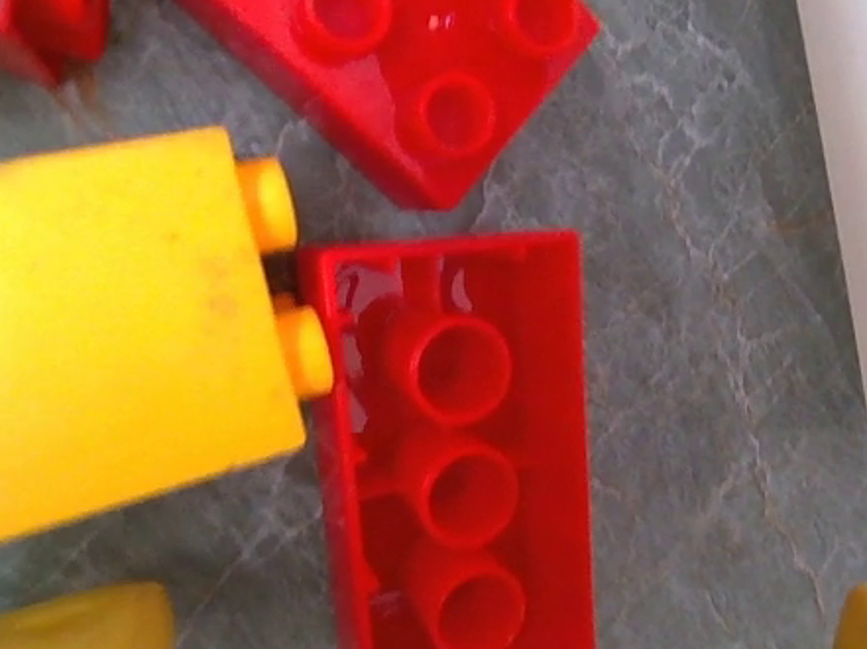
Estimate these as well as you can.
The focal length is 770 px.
> Starting at the red brick at (459, 486) in the picture, which direction, right or left, leads horizontally to the yellow brick at (65, 339)?
left
> Moving the yellow brick at (65, 339) the greatest distance sideways to touch a side border, which border, right or left, would it touch?
right
